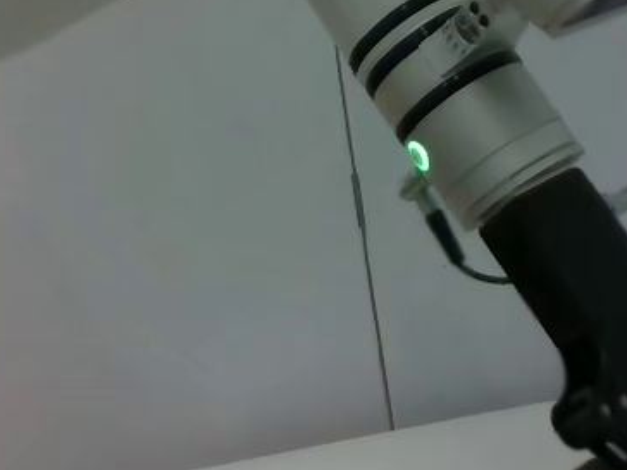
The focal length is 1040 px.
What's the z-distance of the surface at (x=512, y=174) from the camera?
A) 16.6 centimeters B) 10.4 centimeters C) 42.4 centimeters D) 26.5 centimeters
C)
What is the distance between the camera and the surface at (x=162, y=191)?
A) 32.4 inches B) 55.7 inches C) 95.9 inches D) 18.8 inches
A)
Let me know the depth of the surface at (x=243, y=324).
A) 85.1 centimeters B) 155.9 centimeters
A)
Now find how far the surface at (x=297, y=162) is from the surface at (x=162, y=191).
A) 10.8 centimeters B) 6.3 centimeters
A)
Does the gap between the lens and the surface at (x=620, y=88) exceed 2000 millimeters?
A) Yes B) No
B)
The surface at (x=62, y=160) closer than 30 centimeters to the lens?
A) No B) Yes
A)
